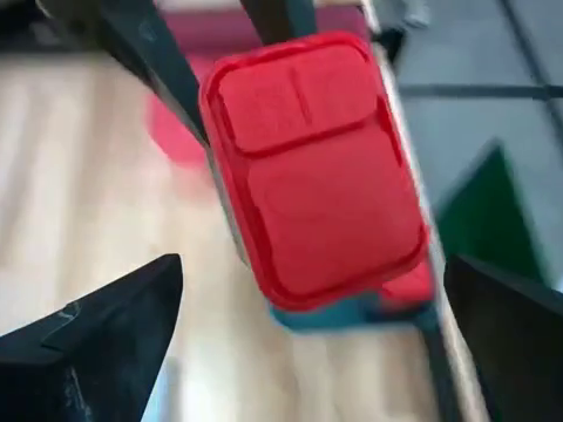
Depth of the red lid at (312, 164) from the viewer (centimeters)? Number only.
Answer: 9.0
From this vantage point, how far off is pixel (365, 205) (centimeters)? Number only.
Answer: 9.2
Is pixel (557, 24) nearer to the point the photo was taken from than pixel (12, 188)?
Answer: No.
Distance from pixel (53, 107) to the red lid at (312, 164) (centimeters)? Number only.
Answer: 49.2
Taking pixel (131, 232) as the reference, how far behind it is pixel (442, 73) in depth (centimeters)? Number only.
Answer: 125.8
Compute the depth of pixel (53, 107) in camera coordinates. Report lengths in centimeters. Number only.
Answer: 47.1
Camera-to-pixel (367, 344) range (centimeters)? Number only.
Answer: 37.2
